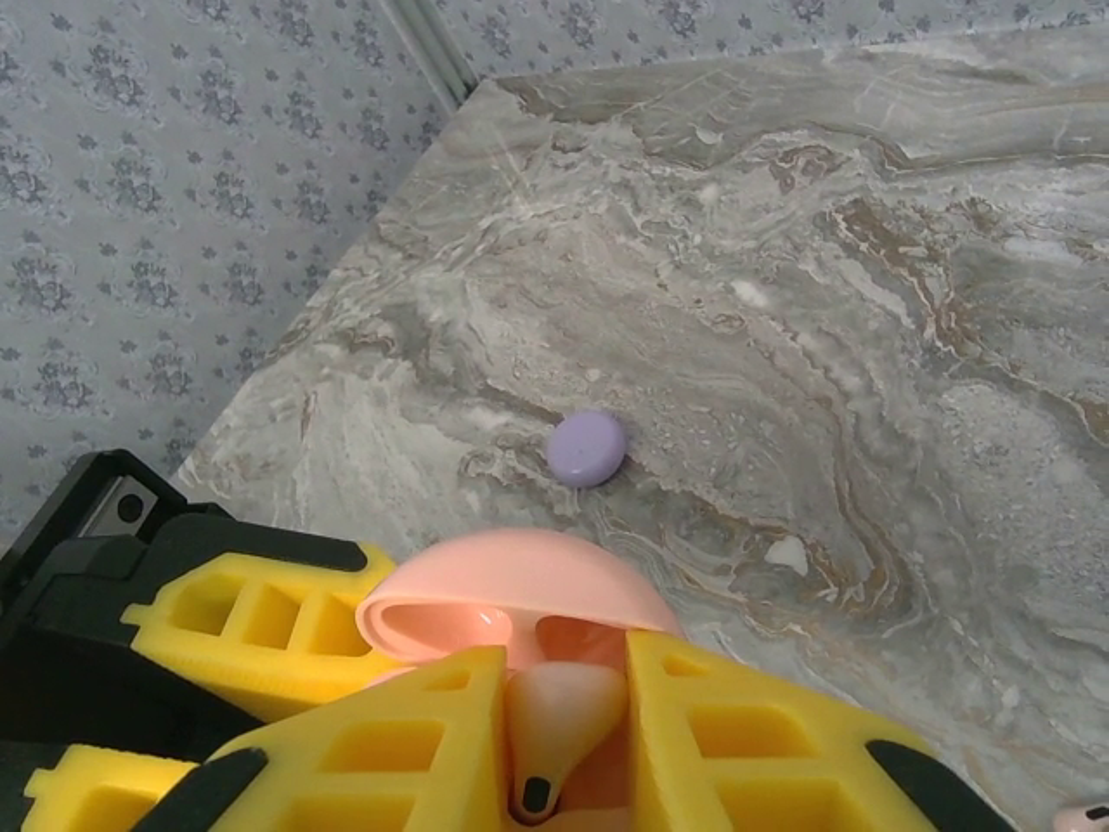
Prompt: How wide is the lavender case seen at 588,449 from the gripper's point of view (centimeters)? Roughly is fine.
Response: 5 centimeters

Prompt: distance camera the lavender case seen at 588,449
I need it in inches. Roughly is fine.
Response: 16 inches

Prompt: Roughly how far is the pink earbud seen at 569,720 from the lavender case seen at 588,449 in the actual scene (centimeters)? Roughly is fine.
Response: 32 centimeters

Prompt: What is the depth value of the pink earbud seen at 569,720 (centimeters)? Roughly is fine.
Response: 8 centimeters

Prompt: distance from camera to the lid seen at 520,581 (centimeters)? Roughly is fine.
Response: 9 centimeters

